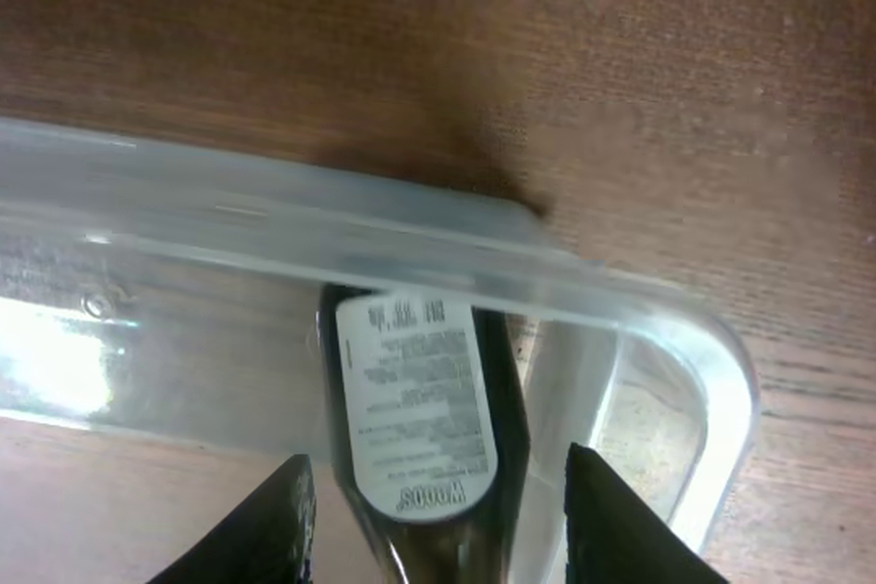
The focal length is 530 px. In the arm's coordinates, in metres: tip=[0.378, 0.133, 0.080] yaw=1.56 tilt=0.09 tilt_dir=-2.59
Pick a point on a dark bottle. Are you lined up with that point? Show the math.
Dark bottle: at (429, 427)
Going straight down, the gripper lands at: (425, 382)
Gap right in the image ≈ 0.001 m
Gap up in the image ≈ -0.009 m
Image right, in the arm's axes = (cos(yaw), sin(yaw)) = (cos(1.56), sin(1.56)) = (0.011, 1.000)
Image up, in the arm's axes = (-sin(yaw), cos(yaw)) = (-1.000, 0.011)
Move = gap right * image right + gap up * image up = 0.001 * (0.011, 1.000) + (-0.009) * (-1.000, 0.011) = (0.009, 0.001) m
Goal = tip + move = (0.378, 0.133) + (0.009, 0.001) = (0.387, 0.134) m
Length of the move = sqrt(0.009^2 + 0.001^2) = 0.009 m
Lined up (within 0.02 m)? 0.009 < 0.02, so yes
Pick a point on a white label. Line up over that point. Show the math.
White label: at (425, 459)
Going straight down, the gripper lands at: (425, 382)
Gap right in the image ≈ 0.001 m
Gap up in the image ≈ -0.015 m
Image right, in the arm's axes = (cos(yaw), sin(yaw)) = (cos(1.56), sin(1.56)) = (0.011, 1.000)
Image up, in the arm's axes = (-sin(yaw), cos(yaw)) = (-1.000, 0.011)
Move = gap right * image right + gap up * image up = 0.001 * (0.011, 1.000) + (-0.015) * (-1.000, 0.011) = (0.015, 0.001) m
Goal = tip + move = (0.378, 0.133) + (0.015, 0.001) = (0.393, 0.134) m
Length of the move = sqrt(0.015^2 + 0.001^2) = 0.015 m
Lined up to begin with (within 0.02 m)? 0.015 < 0.02, so yes
